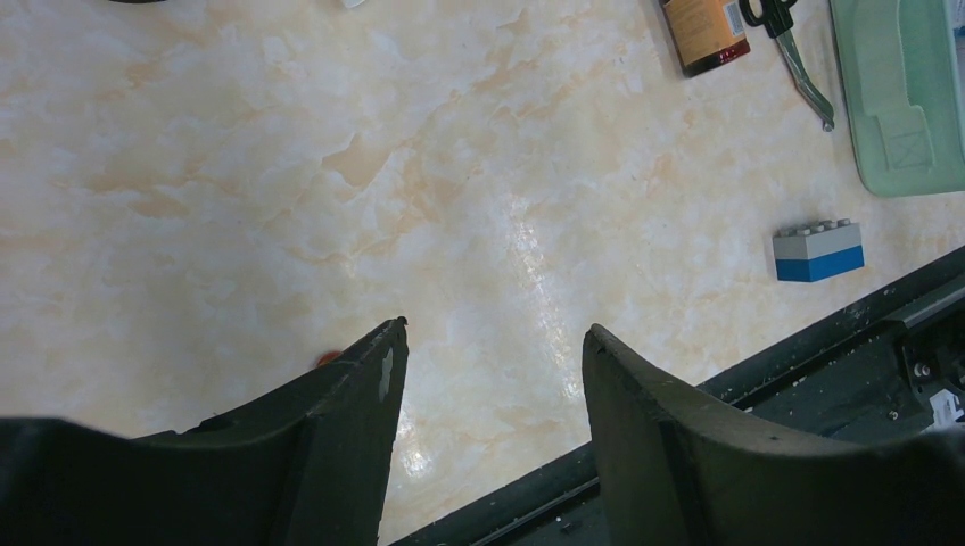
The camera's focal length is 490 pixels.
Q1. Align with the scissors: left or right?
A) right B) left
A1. A)

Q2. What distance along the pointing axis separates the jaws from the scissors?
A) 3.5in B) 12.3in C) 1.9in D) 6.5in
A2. B)

